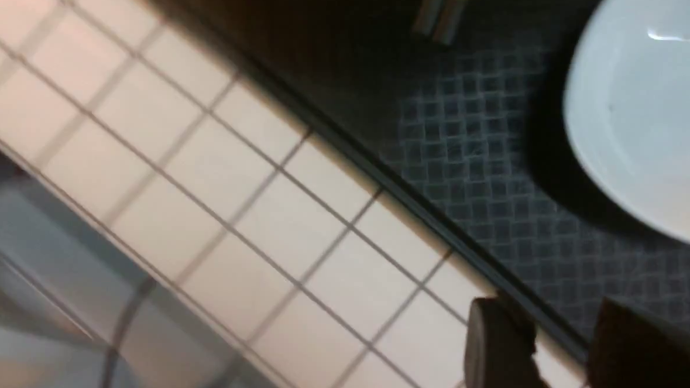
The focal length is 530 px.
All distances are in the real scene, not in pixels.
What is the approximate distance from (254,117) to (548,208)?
0.147 metres

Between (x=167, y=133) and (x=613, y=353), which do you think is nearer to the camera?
(x=613, y=353)

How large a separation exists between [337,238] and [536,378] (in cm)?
17.0

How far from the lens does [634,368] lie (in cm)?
10.2

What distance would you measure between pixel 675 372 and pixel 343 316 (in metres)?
0.173

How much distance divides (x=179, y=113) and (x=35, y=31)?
76 mm

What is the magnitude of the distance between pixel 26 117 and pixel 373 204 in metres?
0.165

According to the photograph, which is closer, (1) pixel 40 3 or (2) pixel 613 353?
(2) pixel 613 353

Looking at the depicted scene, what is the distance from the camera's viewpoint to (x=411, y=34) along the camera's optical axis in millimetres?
254

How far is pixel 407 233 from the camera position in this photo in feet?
0.840

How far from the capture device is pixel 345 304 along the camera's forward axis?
0.252 meters

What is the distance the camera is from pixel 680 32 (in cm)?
25.8

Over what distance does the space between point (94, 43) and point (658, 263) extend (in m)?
0.288

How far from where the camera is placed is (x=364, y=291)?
0.252 meters

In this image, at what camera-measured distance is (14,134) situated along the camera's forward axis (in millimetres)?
243

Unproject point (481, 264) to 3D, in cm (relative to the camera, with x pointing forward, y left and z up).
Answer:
(25.3, -6.5, -3.4)

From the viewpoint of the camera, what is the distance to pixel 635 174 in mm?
258

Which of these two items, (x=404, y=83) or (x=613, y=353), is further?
(x=404, y=83)

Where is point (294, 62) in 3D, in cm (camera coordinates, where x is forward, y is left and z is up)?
(25.1, 2.4, 6.2)

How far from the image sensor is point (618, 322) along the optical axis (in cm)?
10.8

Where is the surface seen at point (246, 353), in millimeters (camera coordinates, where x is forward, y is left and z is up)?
(252, 47, -76)
